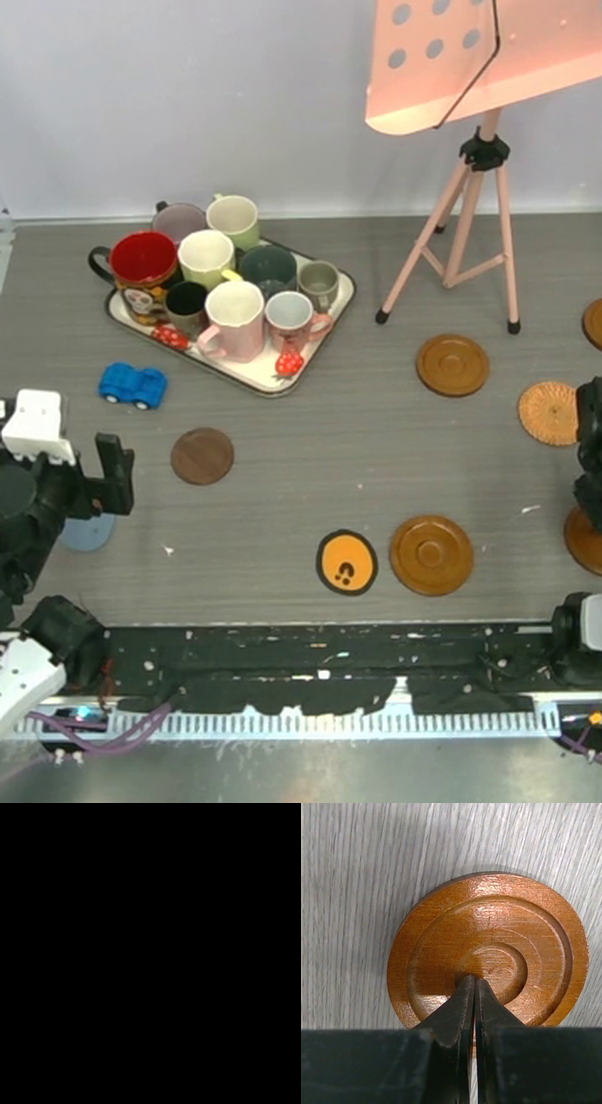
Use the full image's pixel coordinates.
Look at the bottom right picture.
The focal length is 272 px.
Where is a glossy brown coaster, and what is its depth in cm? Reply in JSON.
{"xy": [526, 928], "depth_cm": 13.8}
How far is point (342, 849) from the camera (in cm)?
12.0
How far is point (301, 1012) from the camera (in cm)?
14.7
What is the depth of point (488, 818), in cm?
12.5
